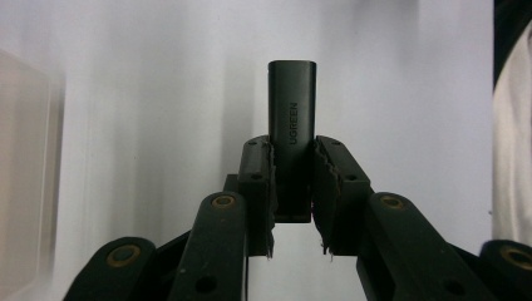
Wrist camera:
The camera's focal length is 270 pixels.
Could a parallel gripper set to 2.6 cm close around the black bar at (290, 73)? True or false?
True

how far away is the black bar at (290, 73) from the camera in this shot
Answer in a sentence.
Relative to the camera, the black bar at (290, 73) sits at a depth of 3.4 in.

